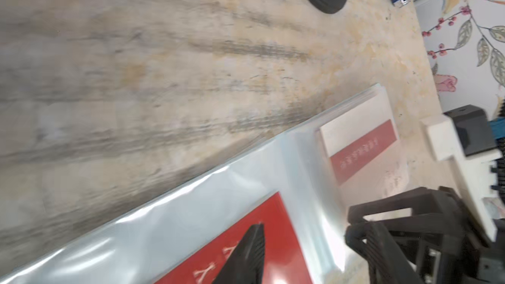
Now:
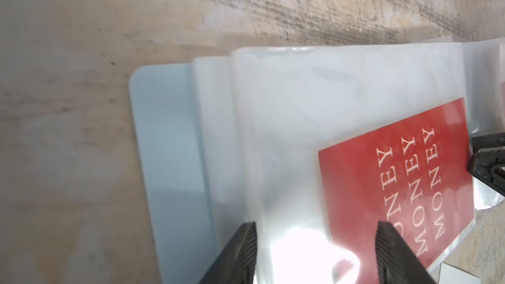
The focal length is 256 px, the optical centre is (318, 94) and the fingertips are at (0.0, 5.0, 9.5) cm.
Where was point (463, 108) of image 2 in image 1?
[281, 198]
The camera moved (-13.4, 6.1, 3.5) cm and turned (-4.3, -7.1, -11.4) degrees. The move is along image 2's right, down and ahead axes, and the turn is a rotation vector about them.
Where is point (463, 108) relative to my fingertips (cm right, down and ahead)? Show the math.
In image 1: (281, 198)
Lens distortion: small
Corrected for the turn = (281, 198) rotated by (4.3, 7.1, 11.4) degrees = (296, 169)
Shift in x = 296 - 463 = -167 px
Pixels from centre = 296 - 318 = -22 px
Depth = (focal length · move right - pixels from centre · move ahead) / shift = (256 · (-13.4) - (-22) · 3.5) / (-167) = (-3430.4 - (-77)) / (-167) = -3353.4 / (-167) = 20.1 cm
Right of the camera ≈ 11.5 cm
Down from the camera ≈ 1.0 cm
Offset = (right, down, depth) - fingertips = (11.5, 1.0, 20.1) - (0.0, 5.0, 9.5) = (11.5, -4.0, 10.6) cm
Between the fingers? no
